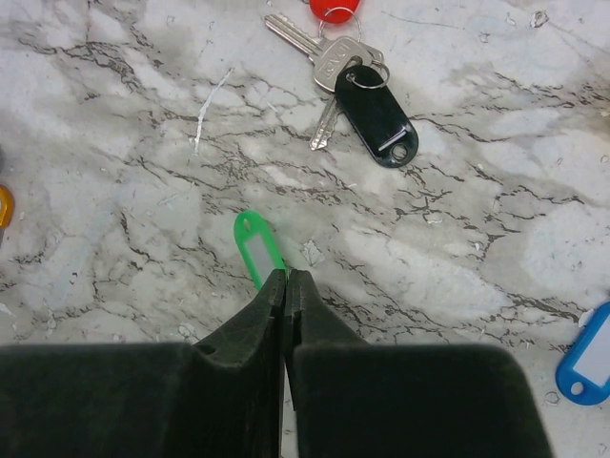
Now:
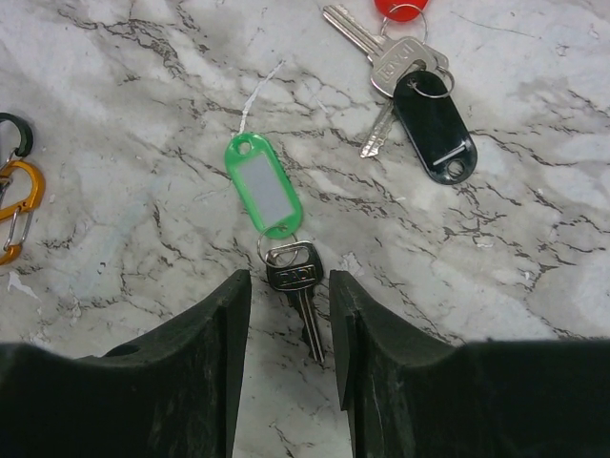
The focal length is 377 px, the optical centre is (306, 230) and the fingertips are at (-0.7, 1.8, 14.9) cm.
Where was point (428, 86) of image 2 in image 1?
[365, 78]
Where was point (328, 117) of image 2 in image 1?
[278, 116]
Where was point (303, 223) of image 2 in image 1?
[263, 216]
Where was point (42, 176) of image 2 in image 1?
[11, 195]
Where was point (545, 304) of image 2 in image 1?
[497, 272]
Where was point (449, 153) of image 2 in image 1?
[391, 138]
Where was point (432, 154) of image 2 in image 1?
[376, 140]
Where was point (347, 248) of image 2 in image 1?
[306, 236]
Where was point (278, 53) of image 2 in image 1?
[227, 62]
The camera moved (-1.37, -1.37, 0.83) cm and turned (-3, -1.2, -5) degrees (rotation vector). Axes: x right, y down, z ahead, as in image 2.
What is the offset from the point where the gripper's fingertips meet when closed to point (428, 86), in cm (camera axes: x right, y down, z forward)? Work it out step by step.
In image 1: (365, 78)
Lens distortion: small
Corrected for the turn = (365, 78) rotated by (3, 1.2, 5) degrees = (389, 60)
Shift in x = 389 - 428 = -39 px
Pixels from centre = 389 - 306 = 83 px
Depth = (focal length · move right - pixels from centre · move ahead) / shift = (377 · (-1.37) - 83 · 0.83) / (-39) = (-516.49 - 68.89) / (-39) = -585.38 / (-39) = 15.0 cm
Right of the camera = (x - centre x) · depth / focal length = (428 - 306) · 15.0 / 377 = 4.9 cm
Down from the camera = (y - centre y) · depth / focal length = (86 - 230) · 15.0 / 377 = -5.7 cm
Offset = (right, down, depth) - fingertips = (4.9, -5.7, 15.0) - (-0.7, 1.8, 14.9) = (5.6, -7.5, 0.1) cm
If I closed now, would that point be between the fingertips? no
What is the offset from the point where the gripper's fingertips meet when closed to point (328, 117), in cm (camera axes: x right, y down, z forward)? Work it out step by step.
In image 1: (278, 116)
Lens distortion: small
Corrected for the turn = (278, 116) rotated by (3, 1.2, 5) degrees = (297, 93)
Shift in x = 297 - 328 = -31 px
Pixels from centre = 297 - 306 = -9 px
Depth = (focal length · move right - pixels from centre · move ahead) / shift = (377 · (-1.37) - (-9) · 0.83) / (-31) = (-516.49 - (-7.47)) / (-31) = -509.02 / (-31) = 16.4 cm
Right of the camera = (x - centre x) · depth / focal length = (328 - 306) · 16.4 / 377 = 1.0 cm
Down from the camera = (y - centre y) · depth / focal length = (117 - 230) · 16.4 / 377 = -4.9 cm
Offset = (right, down, depth) - fingertips = (1.0, -4.9, 16.4) - (-0.7, 1.8, 14.9) = (1.7, -6.7, 1.5) cm
If I closed now, would that point be between the fingertips? no
